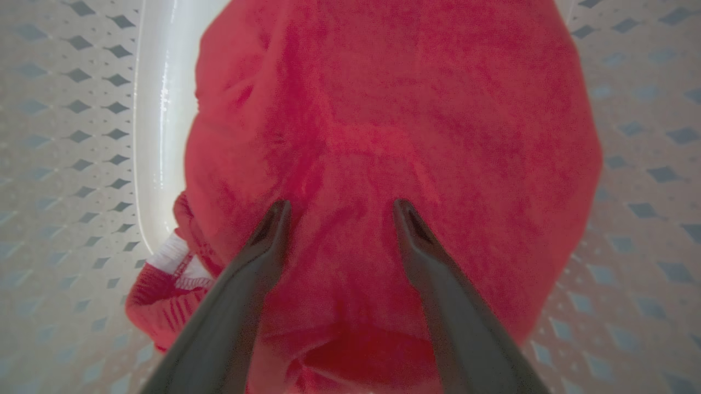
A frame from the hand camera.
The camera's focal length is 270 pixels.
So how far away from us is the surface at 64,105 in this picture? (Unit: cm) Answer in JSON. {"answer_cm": 11.0}
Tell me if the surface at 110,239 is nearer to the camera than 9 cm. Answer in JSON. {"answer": false}
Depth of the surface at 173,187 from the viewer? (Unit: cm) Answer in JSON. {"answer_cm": 15.4}
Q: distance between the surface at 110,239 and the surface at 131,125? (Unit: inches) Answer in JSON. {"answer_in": 2.4}
